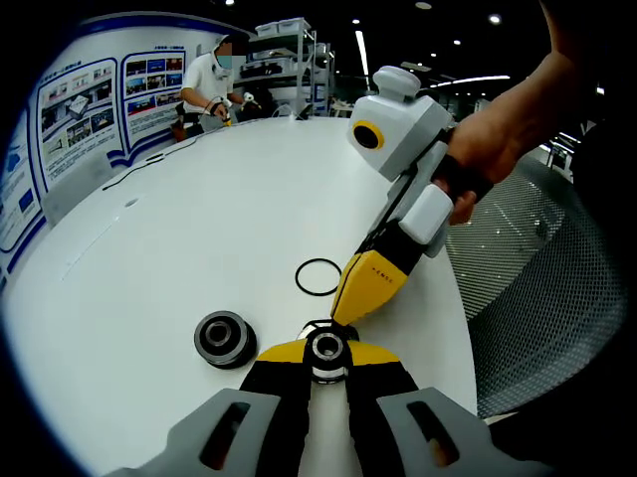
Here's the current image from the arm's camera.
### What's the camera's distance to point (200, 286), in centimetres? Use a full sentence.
The estimated depth of point (200, 286) from the camera is 17.5 centimetres.

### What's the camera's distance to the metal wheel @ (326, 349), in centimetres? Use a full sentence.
The estimated depth of the metal wheel @ (326, 349) from the camera is 12.5 centimetres.

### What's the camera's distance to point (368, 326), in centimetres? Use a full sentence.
The estimated depth of point (368, 326) from the camera is 15.2 centimetres.

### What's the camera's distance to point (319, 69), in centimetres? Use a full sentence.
The estimated depth of point (319, 69) from the camera is 245.3 centimetres.

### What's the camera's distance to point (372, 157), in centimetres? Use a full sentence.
The estimated depth of point (372, 157) from the camera is 16.3 centimetres.

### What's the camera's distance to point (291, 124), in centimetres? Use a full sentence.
The estimated depth of point (291, 124) from the camera is 104.9 centimetres.

